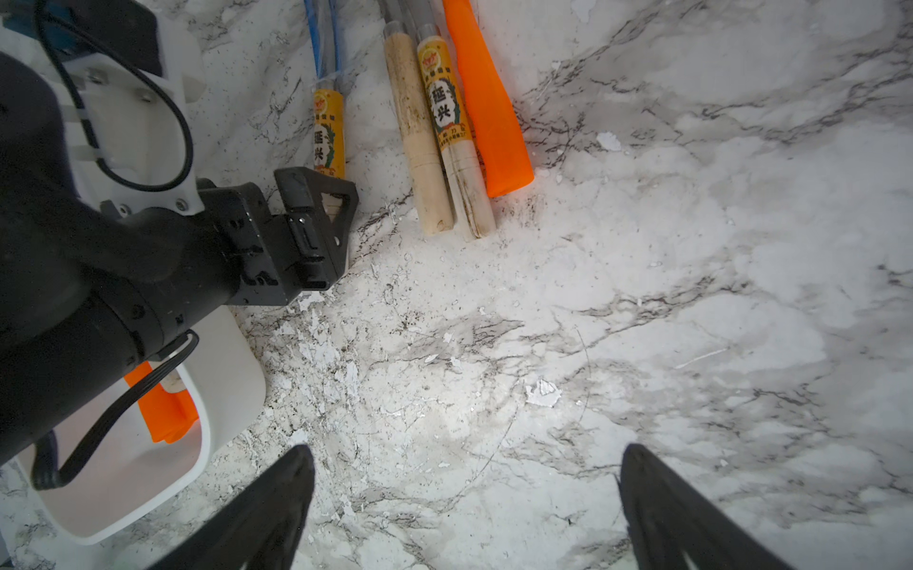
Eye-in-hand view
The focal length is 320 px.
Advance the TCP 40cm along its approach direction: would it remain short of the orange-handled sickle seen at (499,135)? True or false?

false

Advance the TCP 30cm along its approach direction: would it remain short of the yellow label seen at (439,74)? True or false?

false

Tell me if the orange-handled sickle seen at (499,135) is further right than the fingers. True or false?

true

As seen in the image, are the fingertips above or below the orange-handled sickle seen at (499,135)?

below

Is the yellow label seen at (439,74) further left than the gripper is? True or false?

true

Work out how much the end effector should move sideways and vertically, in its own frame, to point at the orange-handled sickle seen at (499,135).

right by 2.4cm, then up by 7.5cm

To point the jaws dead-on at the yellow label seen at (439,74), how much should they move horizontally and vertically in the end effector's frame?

left by 1.5cm, then up by 10.8cm

